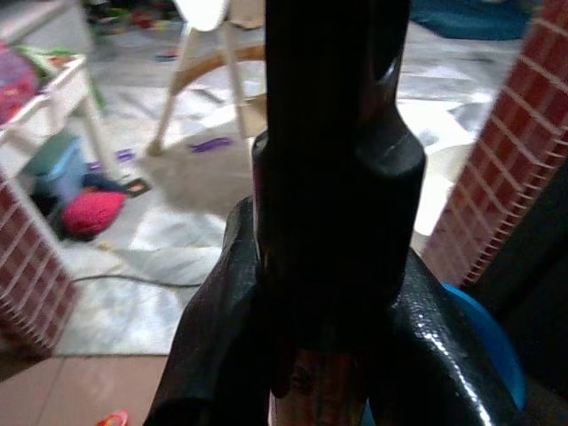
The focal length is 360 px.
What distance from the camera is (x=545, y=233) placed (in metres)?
0.56

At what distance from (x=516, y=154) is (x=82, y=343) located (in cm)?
93.1

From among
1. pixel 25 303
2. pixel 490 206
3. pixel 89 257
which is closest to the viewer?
pixel 490 206

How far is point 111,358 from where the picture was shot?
0.78 meters

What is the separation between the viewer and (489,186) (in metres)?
0.61

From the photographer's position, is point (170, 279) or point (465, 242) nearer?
point (465, 242)

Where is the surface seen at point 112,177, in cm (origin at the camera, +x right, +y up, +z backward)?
(-56.9, 10.7, -115.2)

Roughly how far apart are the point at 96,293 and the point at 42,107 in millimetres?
452

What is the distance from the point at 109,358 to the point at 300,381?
867 millimetres

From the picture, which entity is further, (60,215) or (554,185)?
(60,215)

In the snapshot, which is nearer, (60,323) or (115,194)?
(60,323)

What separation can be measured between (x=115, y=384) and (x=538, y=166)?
0.87 metres

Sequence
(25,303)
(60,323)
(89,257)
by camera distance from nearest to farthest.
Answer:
1. (25,303)
2. (60,323)
3. (89,257)

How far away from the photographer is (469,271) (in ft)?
2.16

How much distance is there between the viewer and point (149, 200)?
1.12m

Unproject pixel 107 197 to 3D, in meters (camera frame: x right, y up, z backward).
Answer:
(-0.535, 0.040, -1.056)

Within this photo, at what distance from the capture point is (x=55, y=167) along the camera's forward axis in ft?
3.18

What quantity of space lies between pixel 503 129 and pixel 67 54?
1045 mm

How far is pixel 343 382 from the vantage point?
0.226ft

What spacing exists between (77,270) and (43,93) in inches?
17.22

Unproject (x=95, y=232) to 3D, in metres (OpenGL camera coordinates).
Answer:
(-0.544, -0.061, -1.005)

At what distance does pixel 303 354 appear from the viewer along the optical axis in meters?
0.07

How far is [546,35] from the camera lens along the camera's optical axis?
49.5 cm
